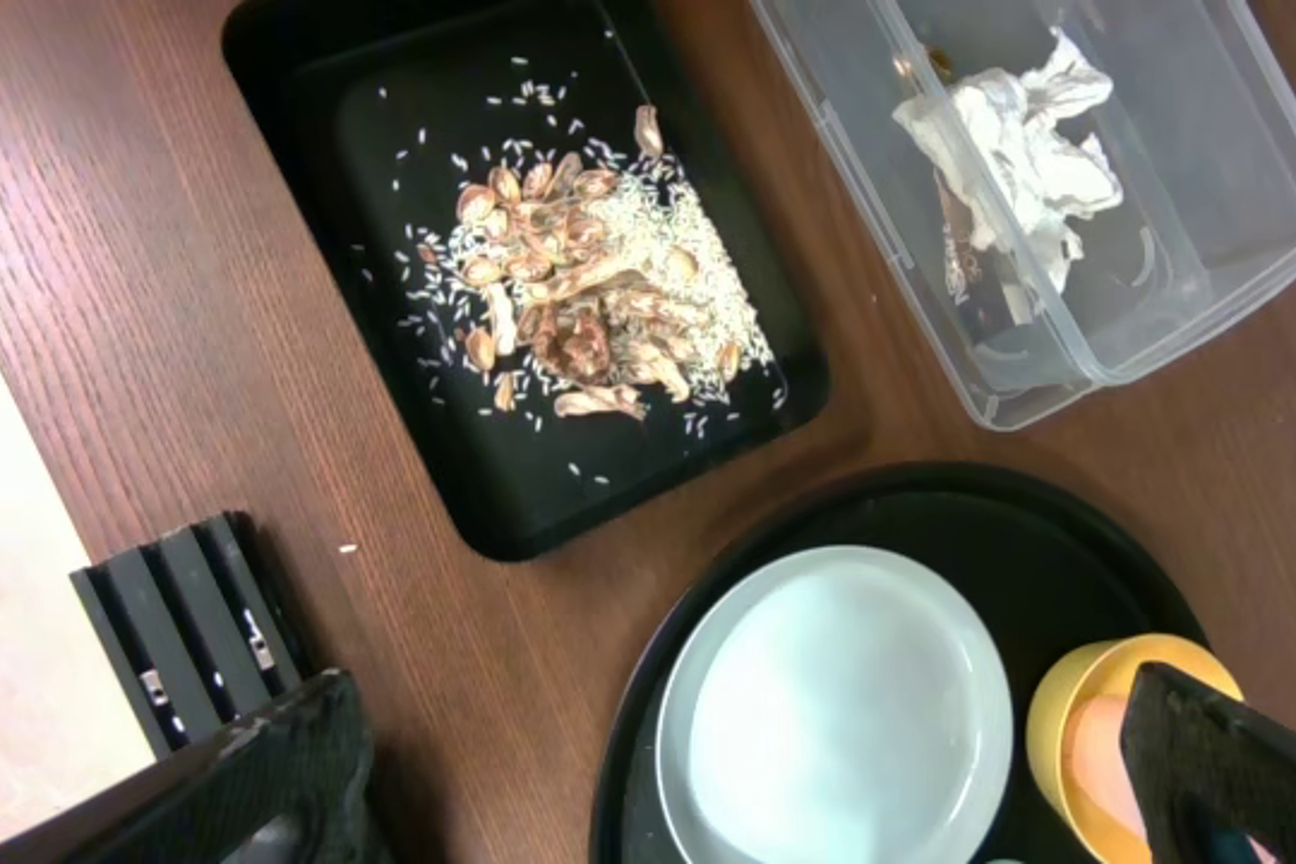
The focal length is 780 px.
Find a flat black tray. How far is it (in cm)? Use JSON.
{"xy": [344, 145], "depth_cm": 36.7}
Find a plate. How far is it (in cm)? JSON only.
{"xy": [822, 673], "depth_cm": 39.9}
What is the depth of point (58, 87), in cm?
34.0
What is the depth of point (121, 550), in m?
0.33
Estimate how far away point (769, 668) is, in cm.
39.3
